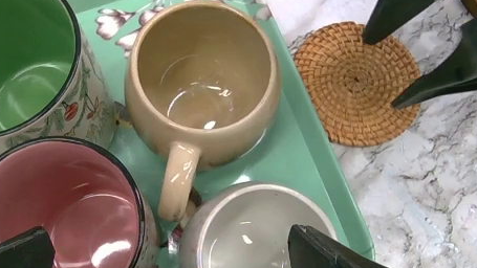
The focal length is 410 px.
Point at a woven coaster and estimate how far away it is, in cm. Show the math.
Location: (354, 79)
Edge pixels: (337, 24), (390, 139)
Size in the image = sqrt((390 - 337)**2 + (139 - 24)**2) = 127 px
Physical size ~ 10.5 cm
Distance from the camera = focal length * physical size / size in the image = 410 * 10.5 / 127 = 33.9 cm
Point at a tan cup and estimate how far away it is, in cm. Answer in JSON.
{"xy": [202, 84], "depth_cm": 31.2}
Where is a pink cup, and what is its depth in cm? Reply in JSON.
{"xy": [63, 184], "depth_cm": 26.6}
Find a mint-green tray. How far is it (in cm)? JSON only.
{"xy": [294, 157], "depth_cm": 31.7}
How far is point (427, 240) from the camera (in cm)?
30.7
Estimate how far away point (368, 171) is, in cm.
31.9
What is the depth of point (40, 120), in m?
0.210
